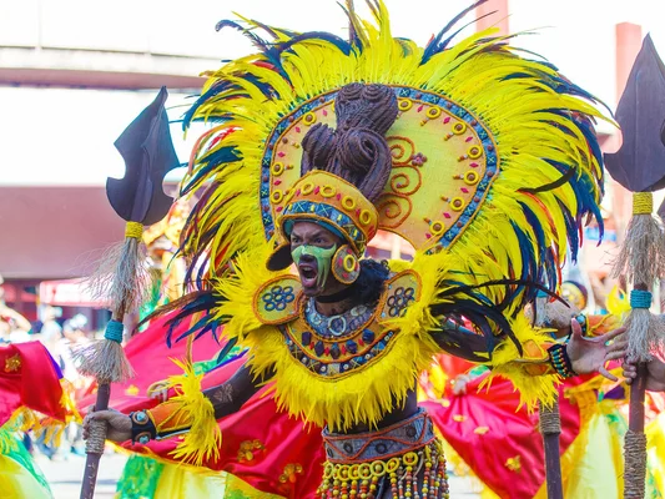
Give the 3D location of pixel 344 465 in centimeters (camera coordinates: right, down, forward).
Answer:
(4, 75, 416)

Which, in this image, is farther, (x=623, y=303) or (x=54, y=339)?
(x=54, y=339)

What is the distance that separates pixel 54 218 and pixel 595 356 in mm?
17761

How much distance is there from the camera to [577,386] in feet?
20.4

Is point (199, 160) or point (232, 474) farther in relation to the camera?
point (232, 474)

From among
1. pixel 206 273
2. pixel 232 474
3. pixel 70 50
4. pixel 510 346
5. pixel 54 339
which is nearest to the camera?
pixel 510 346

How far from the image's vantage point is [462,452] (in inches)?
238

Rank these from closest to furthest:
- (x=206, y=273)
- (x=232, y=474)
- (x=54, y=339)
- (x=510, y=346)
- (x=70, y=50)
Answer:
(x=510, y=346)
(x=206, y=273)
(x=232, y=474)
(x=54, y=339)
(x=70, y=50)

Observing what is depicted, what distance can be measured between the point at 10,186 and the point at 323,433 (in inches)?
641

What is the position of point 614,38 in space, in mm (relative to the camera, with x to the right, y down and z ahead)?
(4424, -3318, 18946)

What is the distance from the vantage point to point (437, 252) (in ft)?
13.7

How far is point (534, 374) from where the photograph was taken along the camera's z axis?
152 inches

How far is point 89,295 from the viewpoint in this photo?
4646 millimetres

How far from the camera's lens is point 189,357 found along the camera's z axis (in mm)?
4540

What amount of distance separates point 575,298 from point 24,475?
13.9 feet

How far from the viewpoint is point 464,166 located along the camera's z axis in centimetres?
428

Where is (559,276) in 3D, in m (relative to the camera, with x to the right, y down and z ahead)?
(0.81, 0.10, 4.30)

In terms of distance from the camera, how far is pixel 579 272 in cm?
885

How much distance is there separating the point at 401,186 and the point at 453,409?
217cm

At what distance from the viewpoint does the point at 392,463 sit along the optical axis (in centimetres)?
409

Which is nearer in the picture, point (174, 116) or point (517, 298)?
point (517, 298)

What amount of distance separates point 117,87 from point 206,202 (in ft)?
49.9

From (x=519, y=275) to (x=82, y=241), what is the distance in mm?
17482
